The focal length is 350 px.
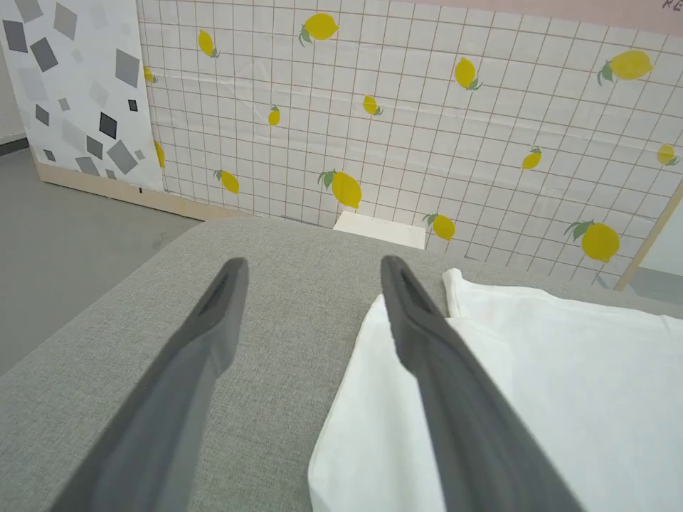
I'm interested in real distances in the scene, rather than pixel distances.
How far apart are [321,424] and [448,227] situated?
30.20 inches

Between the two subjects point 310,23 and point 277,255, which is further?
point 310,23

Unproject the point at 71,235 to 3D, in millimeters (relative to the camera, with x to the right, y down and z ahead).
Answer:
(-805, -60, 945)

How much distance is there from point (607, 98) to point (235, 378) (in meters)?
0.834

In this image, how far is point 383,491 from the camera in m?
0.181

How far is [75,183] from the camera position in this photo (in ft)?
3.664

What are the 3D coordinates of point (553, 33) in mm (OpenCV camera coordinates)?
(389, -411, 659)

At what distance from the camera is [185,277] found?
1.058ft

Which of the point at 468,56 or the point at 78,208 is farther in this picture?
the point at 78,208

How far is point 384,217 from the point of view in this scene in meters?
0.928

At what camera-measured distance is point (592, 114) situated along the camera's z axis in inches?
28.13

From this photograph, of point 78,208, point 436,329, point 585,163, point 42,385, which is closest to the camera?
point 436,329

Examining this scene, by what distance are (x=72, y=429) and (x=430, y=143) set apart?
0.800 meters

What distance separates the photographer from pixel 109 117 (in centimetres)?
93.9

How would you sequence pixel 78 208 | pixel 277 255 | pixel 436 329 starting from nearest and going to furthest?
pixel 436 329 → pixel 277 255 → pixel 78 208

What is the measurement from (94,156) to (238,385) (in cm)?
116.9

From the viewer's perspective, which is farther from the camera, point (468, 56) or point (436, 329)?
point (468, 56)

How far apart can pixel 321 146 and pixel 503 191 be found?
435mm

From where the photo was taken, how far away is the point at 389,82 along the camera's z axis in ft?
2.484

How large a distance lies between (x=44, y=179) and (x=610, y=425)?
1622 mm

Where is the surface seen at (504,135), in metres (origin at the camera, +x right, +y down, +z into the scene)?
(0.341, -0.256, 0.768)

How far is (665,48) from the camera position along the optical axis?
636 millimetres

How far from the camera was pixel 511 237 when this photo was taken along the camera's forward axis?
0.882 m
